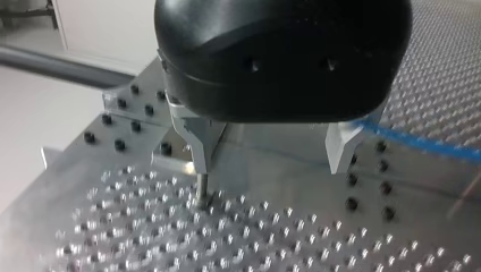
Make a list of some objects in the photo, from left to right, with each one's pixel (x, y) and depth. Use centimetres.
1. metal bracket: [49, 154], 31.2 cm
2. black bolt: [89, 137], 31.4 cm
3. black bolt: [106, 119], 33.7 cm
4. black bolt: [119, 144], 31.4 cm
5. black bolt: [121, 103], 36.1 cm
6. black bolt: [135, 126], 33.7 cm
7. black bolt: [149, 110], 36.0 cm
8. black bolt: [160, 94], 38.3 cm
9. black bolt: [166, 147], 31.1 cm
10. black bolt: [352, 203], 29.2 cm
11. black bolt: [353, 179], 31.4 cm
12. black bolt: [380, 146], 35.7 cm
13. black bolt: [382, 166], 33.6 cm
14. black bolt: [386, 187], 31.3 cm
15. black bolt: [388, 213], 28.9 cm

